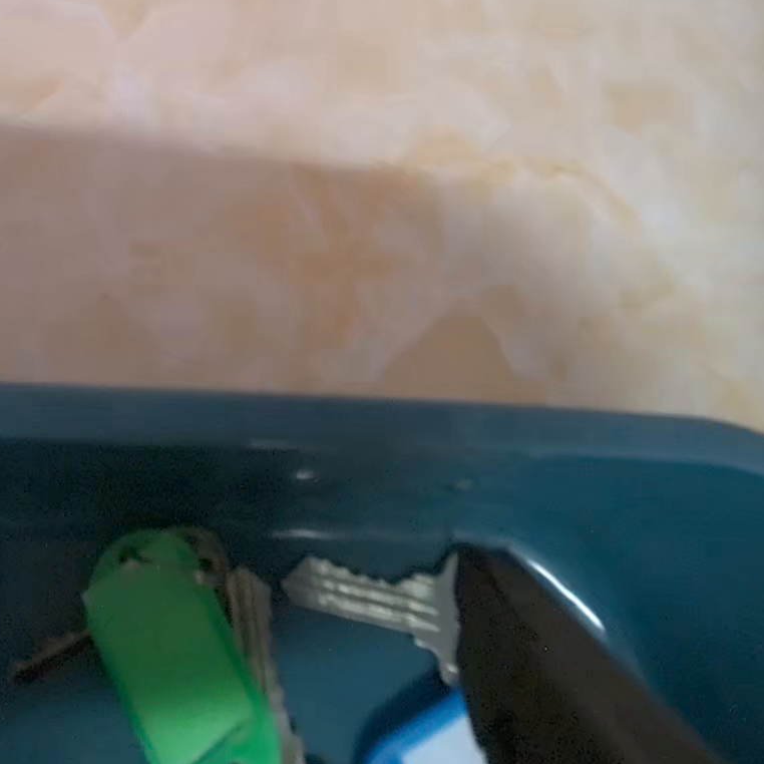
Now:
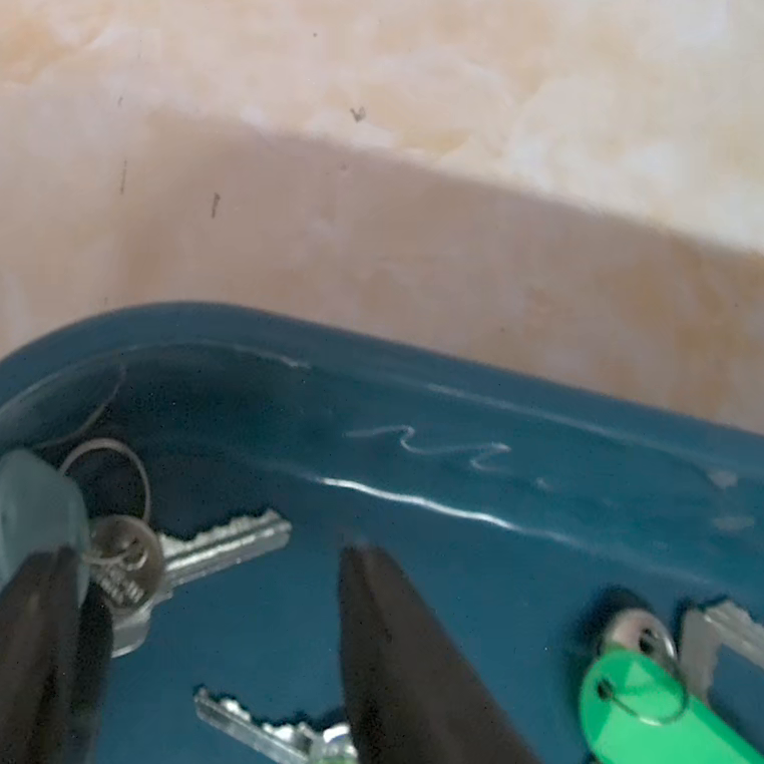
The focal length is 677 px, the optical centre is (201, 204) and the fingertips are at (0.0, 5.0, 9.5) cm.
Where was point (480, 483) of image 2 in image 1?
[46, 494]
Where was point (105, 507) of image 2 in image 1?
out of view
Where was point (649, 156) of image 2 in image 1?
[266, 77]
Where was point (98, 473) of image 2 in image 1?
out of view
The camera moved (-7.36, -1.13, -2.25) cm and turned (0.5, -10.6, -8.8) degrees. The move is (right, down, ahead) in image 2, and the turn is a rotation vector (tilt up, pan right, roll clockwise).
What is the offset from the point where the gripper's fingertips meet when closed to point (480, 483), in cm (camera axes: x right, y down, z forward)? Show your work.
In image 1: (46, 494)
Lens distortion: small
Corrected for the turn = (46, 494) rotated by (-0.5, 10.6, 8.8) degrees = (132, 475)
Shift in x = 132 - 480 = -348 px
Pixels from centre = 132 - 201 = -69 px
Depth = (focal length * move right - pixels from centre * move ahead) / shift = (677 * (-7.36) - (-69) * (-2.25)) / (-348) = (-4982.72 - 155.25) / (-348) = -5137.97 / (-348) = 14.8 cm
Right of the camera: about 6.1 cm
Down from the camera: about 5.7 cm
From the fingertips = (right, down, depth) - fingertips = (6.1, 5.7, 14.8) - (0.0, 5.0, 9.5) = (6.1, 0.7, 5.3) cm
Between the fingers? no
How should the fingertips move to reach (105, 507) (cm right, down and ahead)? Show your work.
In image 1: out of view, so can't triangulate
Estimated depth: about 14.8 cm
Right of the camera: about -2.1 cm
Down from the camera: about 6.2 cm
From the fingertips = (right, down, depth) - fingertips = (-2.1, 6.2, 14.8) - (0.0, 5.0, 9.5) = (-2.1, 1.2, 5.3) cm
Between the fingers? no
